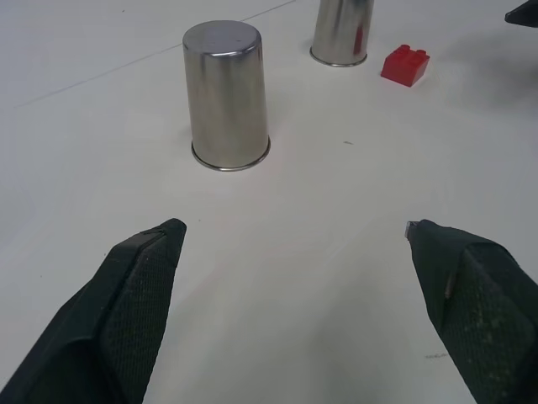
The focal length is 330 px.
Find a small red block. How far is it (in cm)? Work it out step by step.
Pixel: (404, 66)
Edges: (386, 57), (424, 71)
Size in pixels = sqrt((424 - 386)^2 + (71 - 57)^2) = 40 px
Actual size: about 3.8 cm
Depth = focal length * actual size / size in pixels = 330 * 3.8 / 40 = 31.4 cm
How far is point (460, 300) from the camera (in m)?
0.07
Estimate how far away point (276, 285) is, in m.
0.17
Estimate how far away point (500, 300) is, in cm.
6.1
